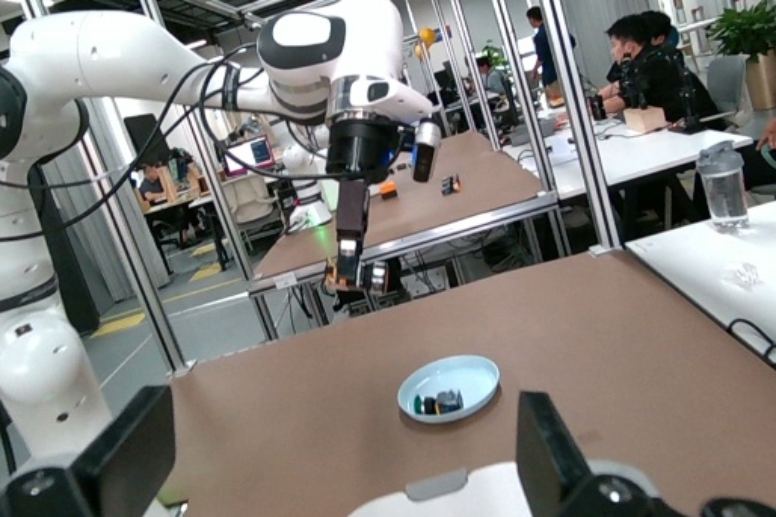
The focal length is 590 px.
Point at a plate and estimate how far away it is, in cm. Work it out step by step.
Position in the image: (470, 375)
Endpoints: (399, 406), (498, 373)
Apparent span = sqrt((498 - 399)**2 + (406 - 373)**2) = 104 px
Real span ~ 18.4 cm
Distance from the camera = focal length * real span / apparent span = 590 * 18.4 / 104 = 104.4 cm
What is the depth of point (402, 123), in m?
0.648
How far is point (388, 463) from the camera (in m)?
0.899
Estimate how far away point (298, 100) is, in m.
0.709
